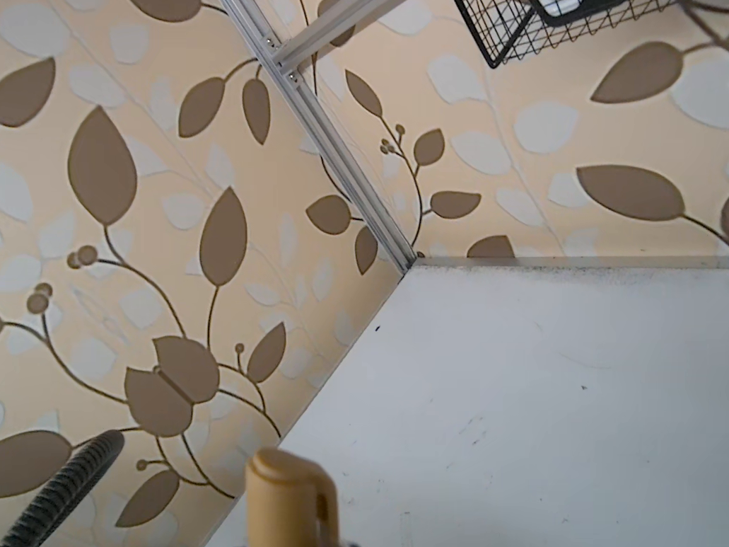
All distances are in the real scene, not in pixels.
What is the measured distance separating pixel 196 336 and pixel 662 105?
657 millimetres

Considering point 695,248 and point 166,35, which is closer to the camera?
point 695,248

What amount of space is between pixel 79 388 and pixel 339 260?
0.498 metres

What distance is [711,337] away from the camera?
0.522 meters

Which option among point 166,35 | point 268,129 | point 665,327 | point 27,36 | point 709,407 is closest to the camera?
point 709,407

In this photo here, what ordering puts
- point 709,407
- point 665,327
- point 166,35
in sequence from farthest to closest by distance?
point 166,35 > point 665,327 > point 709,407

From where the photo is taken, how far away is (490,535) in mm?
479

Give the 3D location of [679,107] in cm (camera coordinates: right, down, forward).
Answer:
(30.0, -15.0, 52.8)

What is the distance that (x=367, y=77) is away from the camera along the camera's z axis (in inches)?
29.13

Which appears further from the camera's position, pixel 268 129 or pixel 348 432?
pixel 268 129

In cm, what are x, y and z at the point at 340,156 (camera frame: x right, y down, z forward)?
(-5.1, -19.8, 88.4)

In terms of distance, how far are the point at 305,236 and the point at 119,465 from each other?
48.0cm

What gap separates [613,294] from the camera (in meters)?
0.628

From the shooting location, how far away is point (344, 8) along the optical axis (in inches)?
24.90

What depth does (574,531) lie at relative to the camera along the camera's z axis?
44.6 centimetres

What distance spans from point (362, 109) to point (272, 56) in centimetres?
17.3

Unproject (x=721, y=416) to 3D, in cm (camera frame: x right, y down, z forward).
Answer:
(30.5, 11.9, 46.0)

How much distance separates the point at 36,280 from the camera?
1.970 ft

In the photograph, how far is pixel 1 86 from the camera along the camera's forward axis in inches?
22.63

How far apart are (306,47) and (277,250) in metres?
0.308

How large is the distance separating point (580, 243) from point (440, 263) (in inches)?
9.60

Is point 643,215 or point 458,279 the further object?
point 458,279

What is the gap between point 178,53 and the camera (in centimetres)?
72.2
